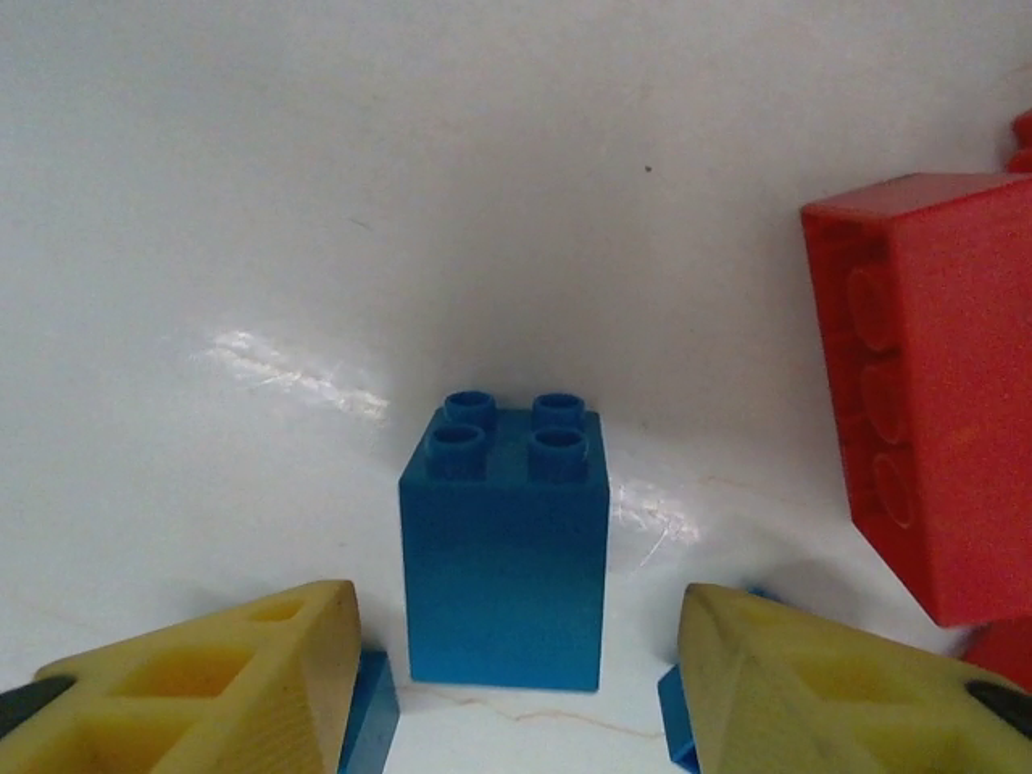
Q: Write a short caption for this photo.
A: A gripper reaches toward a blue toy brick on a pale surface.
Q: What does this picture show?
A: It shows a blue toy brick with four studs on a scuffed whitish surface, between two yellow gripper fingers, with red pieces at the right and more blue pieces partly hidden behind the fingers.
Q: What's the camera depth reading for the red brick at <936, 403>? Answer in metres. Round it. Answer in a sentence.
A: The depth of the red brick at <936, 403> is 0.08 metres.
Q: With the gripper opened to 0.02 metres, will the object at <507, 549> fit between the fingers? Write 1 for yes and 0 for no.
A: 0
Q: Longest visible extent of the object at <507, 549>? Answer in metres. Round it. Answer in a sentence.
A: Along its longest axis, the object at <507, 549> measures 0.05 metres.
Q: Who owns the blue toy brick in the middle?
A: I can't tell from the photo who owns it.
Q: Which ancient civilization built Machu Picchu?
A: The Inca built Machu Picchu in the 15th century.
